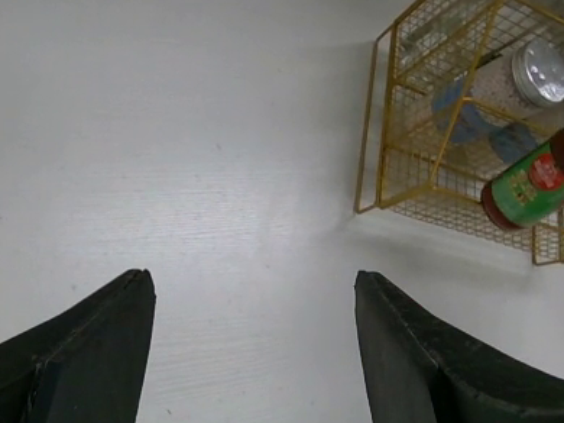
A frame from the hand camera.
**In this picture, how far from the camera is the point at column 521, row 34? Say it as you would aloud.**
fifty centimetres

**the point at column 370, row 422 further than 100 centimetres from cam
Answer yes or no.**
no

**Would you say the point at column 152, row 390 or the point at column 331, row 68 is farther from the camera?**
the point at column 331, row 68

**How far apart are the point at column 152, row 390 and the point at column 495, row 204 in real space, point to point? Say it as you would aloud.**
thirty-two centimetres

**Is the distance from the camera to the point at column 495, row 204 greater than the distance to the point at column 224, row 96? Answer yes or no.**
no

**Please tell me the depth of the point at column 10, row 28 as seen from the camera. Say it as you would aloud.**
forty-eight centimetres

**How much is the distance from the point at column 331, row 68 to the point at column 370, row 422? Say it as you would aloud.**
thirty-six centimetres

